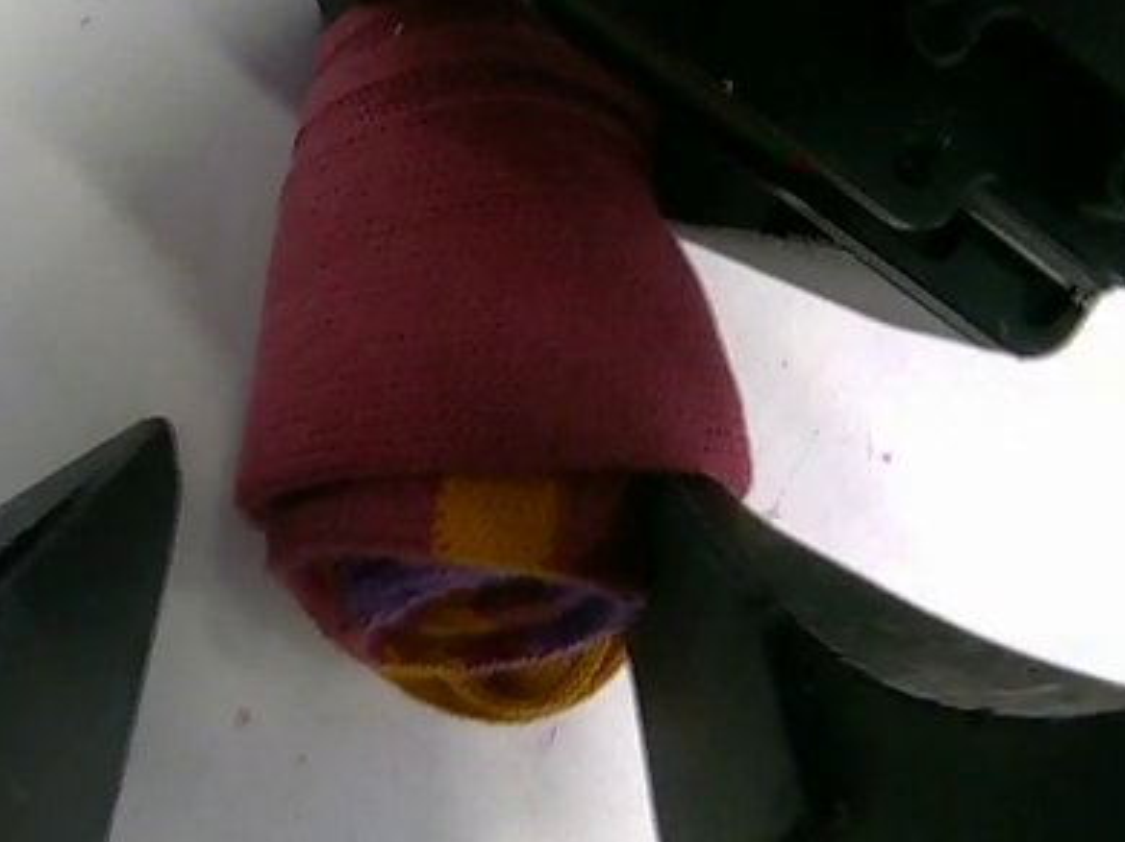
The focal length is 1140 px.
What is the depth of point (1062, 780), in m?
0.04
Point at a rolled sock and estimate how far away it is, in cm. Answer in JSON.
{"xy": [477, 284], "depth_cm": 12.7}
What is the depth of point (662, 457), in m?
0.12
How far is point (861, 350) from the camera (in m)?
0.25
